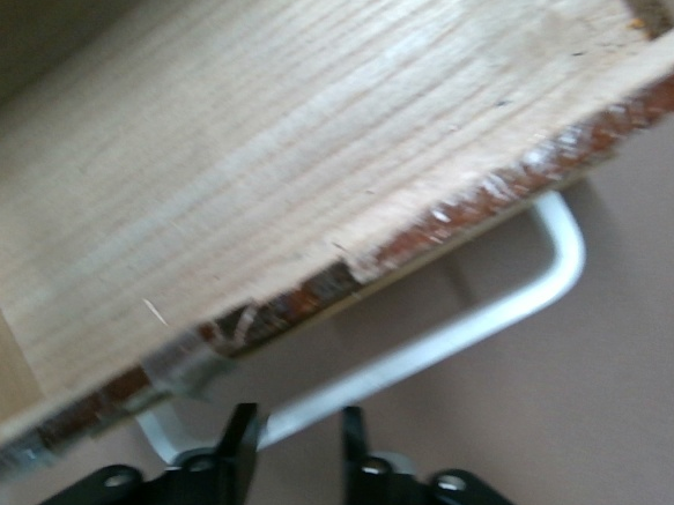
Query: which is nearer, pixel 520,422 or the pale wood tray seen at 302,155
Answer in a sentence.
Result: It's the pale wood tray seen at 302,155.
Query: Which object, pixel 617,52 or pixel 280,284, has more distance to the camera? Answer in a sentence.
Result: I'd go with pixel 617,52.
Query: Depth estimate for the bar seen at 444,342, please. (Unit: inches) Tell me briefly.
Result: 5.7 inches.
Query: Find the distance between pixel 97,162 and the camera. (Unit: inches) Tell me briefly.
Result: Approximately 8.0 inches.
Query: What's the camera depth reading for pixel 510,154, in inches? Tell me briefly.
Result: Approximately 4.2 inches.
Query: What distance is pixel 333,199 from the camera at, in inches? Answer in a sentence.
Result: I'd say 7.2 inches.
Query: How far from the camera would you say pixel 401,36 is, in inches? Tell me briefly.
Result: Roughly 6.9 inches.
